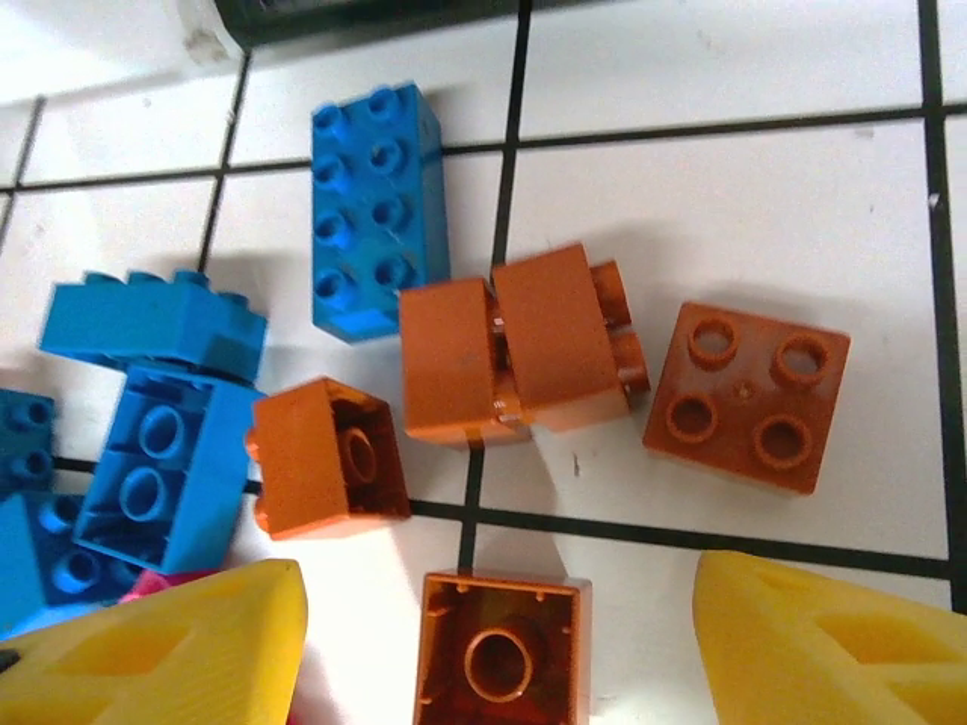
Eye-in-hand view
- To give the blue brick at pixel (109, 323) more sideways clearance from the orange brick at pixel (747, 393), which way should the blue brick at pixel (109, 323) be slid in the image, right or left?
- left
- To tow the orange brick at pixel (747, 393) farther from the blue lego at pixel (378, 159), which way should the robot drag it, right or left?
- right
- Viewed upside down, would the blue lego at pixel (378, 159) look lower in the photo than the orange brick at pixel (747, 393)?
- yes
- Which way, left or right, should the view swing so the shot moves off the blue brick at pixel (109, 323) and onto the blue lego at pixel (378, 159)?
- right
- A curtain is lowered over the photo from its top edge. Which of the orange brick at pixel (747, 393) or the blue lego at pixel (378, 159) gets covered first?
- the blue lego
